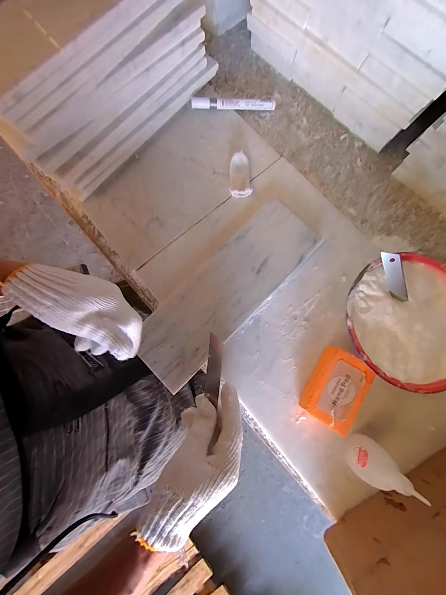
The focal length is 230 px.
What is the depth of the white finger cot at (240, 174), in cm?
36.8
